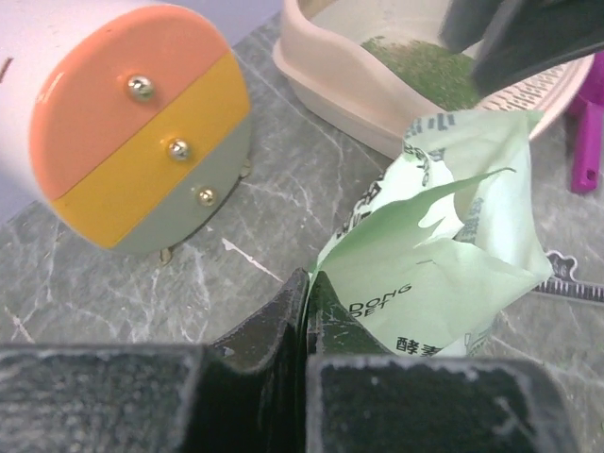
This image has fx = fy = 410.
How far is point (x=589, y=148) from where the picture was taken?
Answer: In camera coordinates, point (x=589, y=148) has a depth of 447 mm.
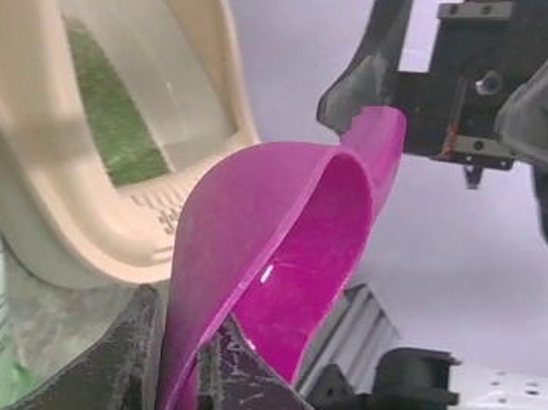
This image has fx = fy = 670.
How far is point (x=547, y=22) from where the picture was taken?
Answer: In camera coordinates, point (x=547, y=22) has a depth of 367 mm.
